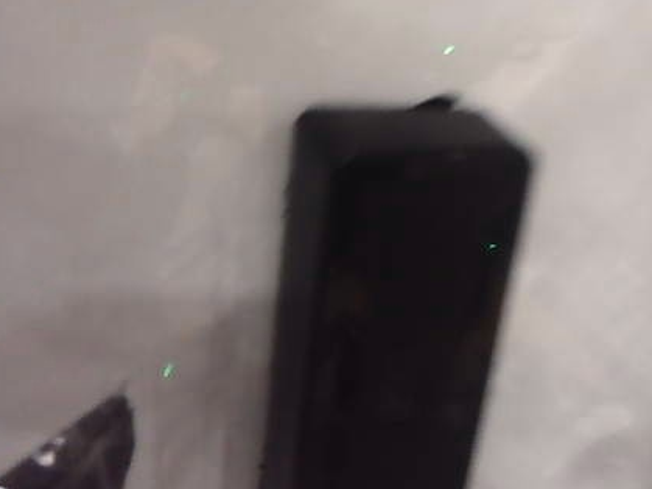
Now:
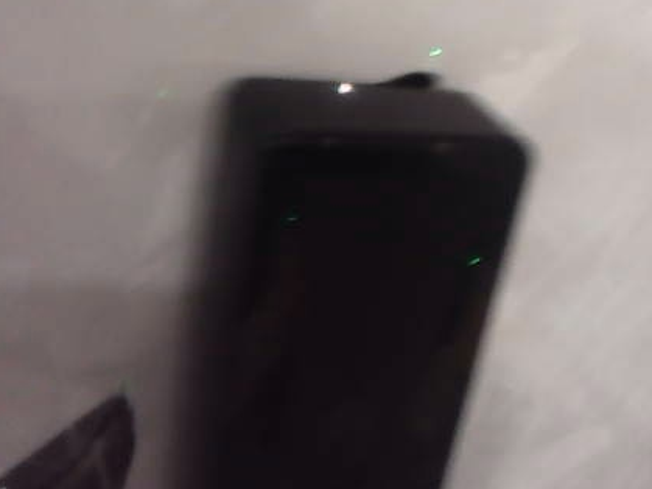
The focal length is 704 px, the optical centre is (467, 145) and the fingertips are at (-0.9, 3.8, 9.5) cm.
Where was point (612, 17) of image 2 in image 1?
[617, 11]
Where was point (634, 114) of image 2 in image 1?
[645, 99]
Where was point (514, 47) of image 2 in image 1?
[524, 39]
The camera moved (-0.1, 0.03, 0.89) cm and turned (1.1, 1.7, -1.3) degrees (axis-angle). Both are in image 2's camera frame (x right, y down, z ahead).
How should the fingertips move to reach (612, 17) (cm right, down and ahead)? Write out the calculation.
Match in image 1: (617, 11)
Lens distortion: small, but the shift is too small to rely on once the turn is undone
Estimated depth ≈ 15.3 cm
Right of the camera = (x − centre x) × depth / focal length = (612 − 467) × 15.3 / 704 = 3.2 cm
Down from the camera = (y − centre y) × depth / focal length = (17 − 145) × 15.3 / 704 = -2.8 cm
From the fingertips = (right, down, depth) − fingertips = (3.2, -2.8, 15.3) − (-0.9, 3.8, 9.5) = (4.1, -6.6, 5.8) cm
Would closing now pinch that exact spot? no
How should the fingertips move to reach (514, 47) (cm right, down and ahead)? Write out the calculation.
Match in image 1: (524, 39)
Lens distortion: small
With the camera's turn undone = (524, 39) rotated by (-1.1, -1.7, 1.3) degrees = (505, 54)
Disparity in x = 505 − 514 = -9 px, too small to triangulate
Estimated depth ≈ 14.6 cm
Right of the camera = (x − centre x) × depth / focal length = (514 − 467) × 14.6 / 704 = 1.0 cm
Down from the camera = (y − centre y) × depth / focal length = (47 − 145) × 14.6 / 704 = -2.0 cm
From the fingertips = (right, down, depth) − fingertips = (1.0, -2.0, 14.6) − (-0.9, 3.8, 9.5) = (1.9, -5.8, 5.1) cm
Would closing now pinch that exact spot? no
